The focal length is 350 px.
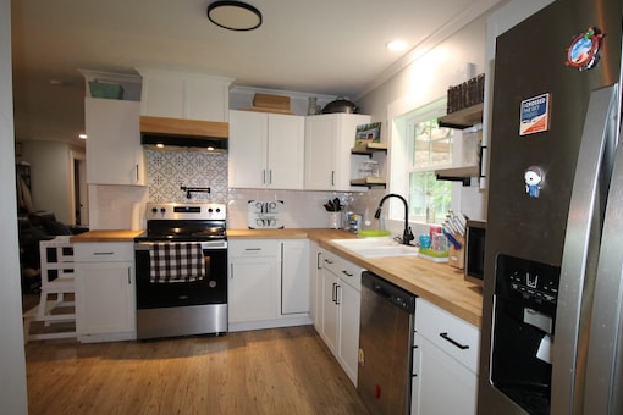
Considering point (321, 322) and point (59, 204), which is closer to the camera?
point (321, 322)

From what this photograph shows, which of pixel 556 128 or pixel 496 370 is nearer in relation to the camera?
pixel 556 128

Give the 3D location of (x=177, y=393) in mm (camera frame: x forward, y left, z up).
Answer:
(2231, 854, -1203)

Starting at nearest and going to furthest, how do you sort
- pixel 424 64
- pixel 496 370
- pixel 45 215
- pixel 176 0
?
1. pixel 496 370
2. pixel 176 0
3. pixel 424 64
4. pixel 45 215

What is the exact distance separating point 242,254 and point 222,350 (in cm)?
83

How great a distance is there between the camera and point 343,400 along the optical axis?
210cm

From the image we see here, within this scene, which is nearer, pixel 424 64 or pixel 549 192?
pixel 549 192

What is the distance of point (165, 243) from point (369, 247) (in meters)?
1.69

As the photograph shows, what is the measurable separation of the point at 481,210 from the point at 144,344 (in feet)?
9.37

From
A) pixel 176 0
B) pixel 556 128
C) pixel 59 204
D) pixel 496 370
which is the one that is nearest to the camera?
pixel 556 128

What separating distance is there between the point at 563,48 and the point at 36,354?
3.73m

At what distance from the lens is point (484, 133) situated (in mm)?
1431

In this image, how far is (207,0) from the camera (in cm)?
219

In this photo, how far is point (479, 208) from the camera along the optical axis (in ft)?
6.48

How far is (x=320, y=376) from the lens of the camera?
7.90 feet

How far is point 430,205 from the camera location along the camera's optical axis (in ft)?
8.99

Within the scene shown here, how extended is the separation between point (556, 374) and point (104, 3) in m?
2.86

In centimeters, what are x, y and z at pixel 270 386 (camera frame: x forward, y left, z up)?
(230, 27, -121)

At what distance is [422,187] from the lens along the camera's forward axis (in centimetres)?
289

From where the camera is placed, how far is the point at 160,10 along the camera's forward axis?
2.32 meters

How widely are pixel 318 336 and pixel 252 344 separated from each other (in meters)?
0.59

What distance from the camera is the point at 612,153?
60 cm

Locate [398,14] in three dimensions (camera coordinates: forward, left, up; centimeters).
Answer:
(219, -55, 120)
